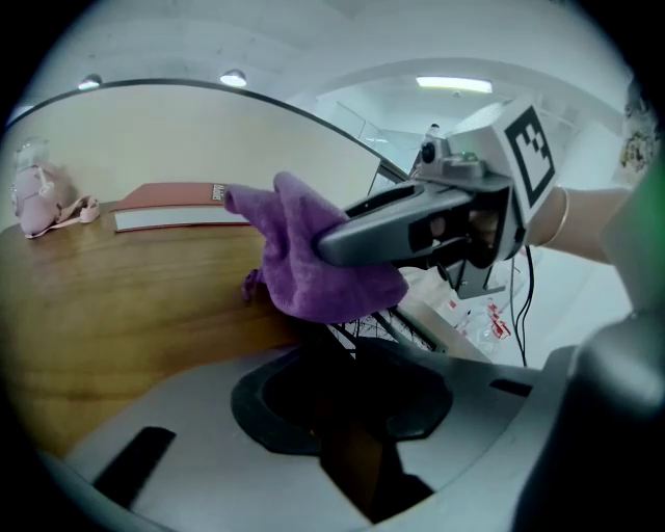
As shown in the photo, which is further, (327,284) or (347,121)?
(347,121)

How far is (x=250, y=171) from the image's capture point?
0.334 metres

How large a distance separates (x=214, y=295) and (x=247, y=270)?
4.9 cm

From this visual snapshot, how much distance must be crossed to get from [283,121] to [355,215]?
38.1 centimetres

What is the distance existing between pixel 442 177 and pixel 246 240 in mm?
251

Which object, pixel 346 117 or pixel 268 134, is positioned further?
pixel 346 117

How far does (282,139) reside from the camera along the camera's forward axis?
329 mm

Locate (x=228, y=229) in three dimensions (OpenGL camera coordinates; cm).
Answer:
(-17.4, 5.5, -22.1)

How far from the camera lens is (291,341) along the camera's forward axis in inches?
4.57

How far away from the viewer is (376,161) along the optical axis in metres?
0.548

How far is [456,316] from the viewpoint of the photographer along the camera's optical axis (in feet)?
3.668

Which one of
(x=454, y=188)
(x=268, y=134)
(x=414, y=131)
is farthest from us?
(x=414, y=131)

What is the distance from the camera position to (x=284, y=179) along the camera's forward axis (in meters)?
0.112

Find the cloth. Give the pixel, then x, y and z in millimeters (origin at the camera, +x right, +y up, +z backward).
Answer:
[310, 262], at (-20, 1, -121)

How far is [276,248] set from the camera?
12.0 centimetres

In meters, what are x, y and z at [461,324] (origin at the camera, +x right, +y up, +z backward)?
(1.094, -0.537, -1.087)

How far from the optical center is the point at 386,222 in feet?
0.333

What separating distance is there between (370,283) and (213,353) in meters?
0.136
